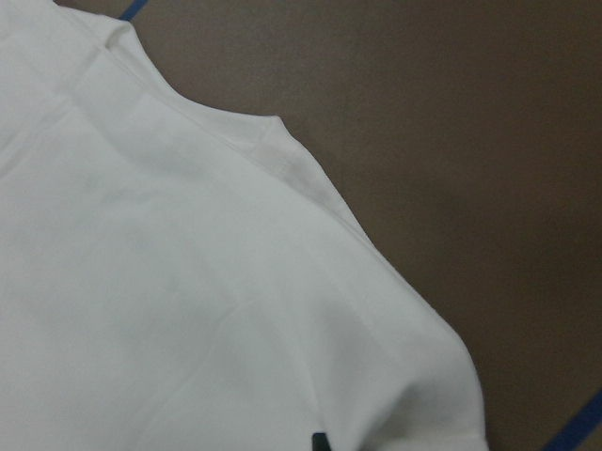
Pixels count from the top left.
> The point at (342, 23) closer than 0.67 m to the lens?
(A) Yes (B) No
A
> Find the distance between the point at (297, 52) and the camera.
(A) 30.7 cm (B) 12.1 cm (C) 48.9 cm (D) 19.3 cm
A
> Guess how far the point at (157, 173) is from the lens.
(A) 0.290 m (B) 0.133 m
A
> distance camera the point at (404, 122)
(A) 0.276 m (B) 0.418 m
A
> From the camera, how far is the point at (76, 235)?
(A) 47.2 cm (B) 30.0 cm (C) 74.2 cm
B
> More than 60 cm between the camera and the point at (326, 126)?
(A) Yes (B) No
B
